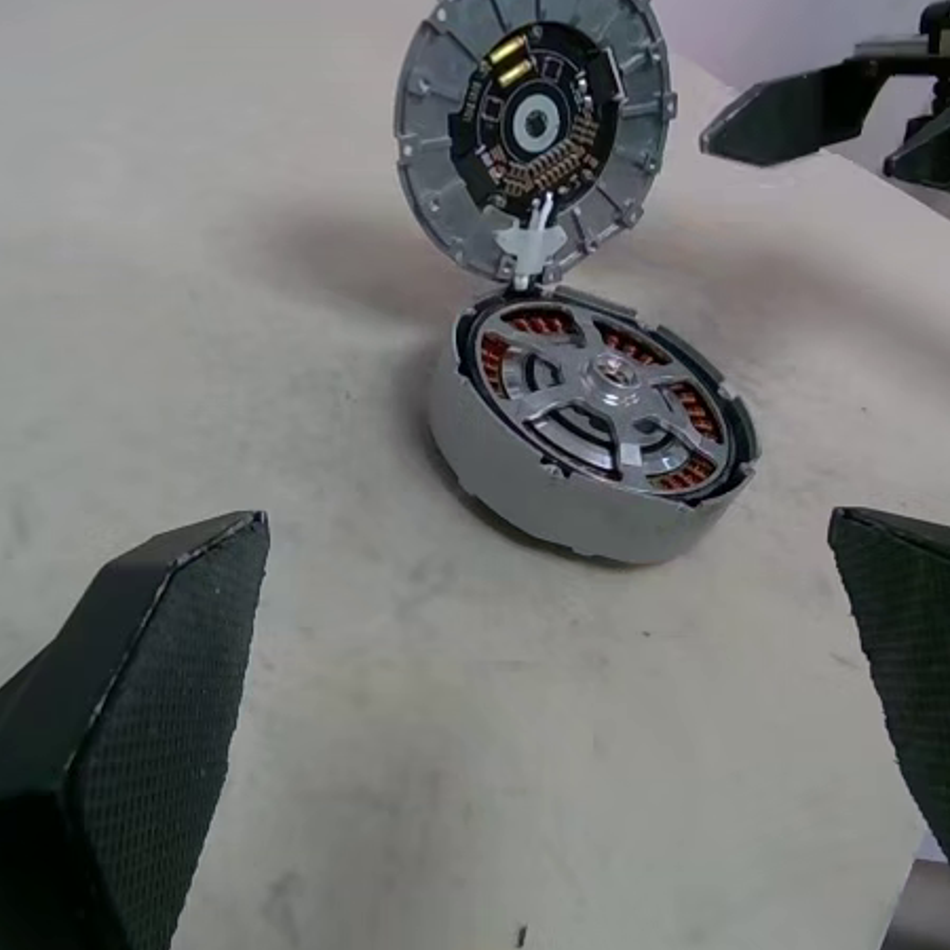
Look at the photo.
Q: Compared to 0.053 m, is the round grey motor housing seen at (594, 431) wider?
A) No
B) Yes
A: B)
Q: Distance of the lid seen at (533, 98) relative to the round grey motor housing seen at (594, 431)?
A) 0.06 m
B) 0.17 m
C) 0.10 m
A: C)
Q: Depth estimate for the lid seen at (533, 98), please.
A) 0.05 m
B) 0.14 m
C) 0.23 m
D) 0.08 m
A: C)
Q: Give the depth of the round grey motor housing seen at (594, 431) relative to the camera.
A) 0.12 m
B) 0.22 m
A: B)
